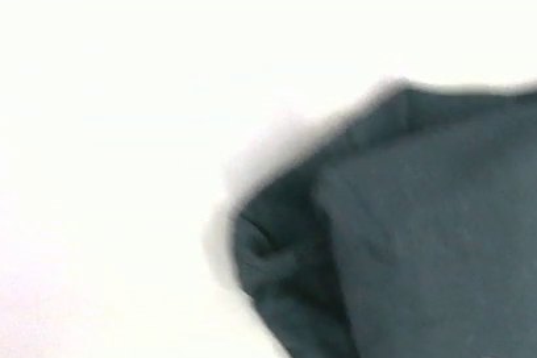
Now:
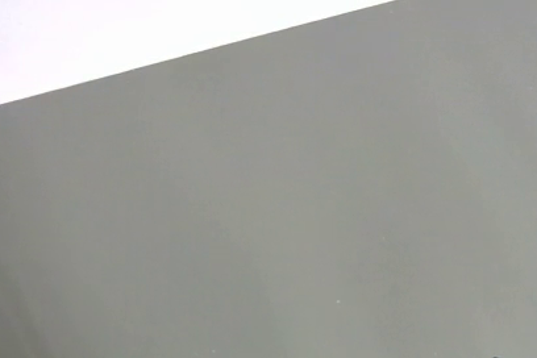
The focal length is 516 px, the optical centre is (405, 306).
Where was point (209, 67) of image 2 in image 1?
out of view
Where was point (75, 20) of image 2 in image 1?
out of view
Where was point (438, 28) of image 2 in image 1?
out of view
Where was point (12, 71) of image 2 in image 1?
out of view
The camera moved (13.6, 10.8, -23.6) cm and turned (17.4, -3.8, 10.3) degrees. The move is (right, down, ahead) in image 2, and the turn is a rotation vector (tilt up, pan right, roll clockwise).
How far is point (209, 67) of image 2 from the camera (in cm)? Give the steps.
Same point in image 1: out of view, so can't triangulate
Depth by eye ≈ 47.3 cm
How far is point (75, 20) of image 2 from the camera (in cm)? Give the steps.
Same point in image 1: out of view, so can't triangulate
Depth by eye ≈ 39.0 cm
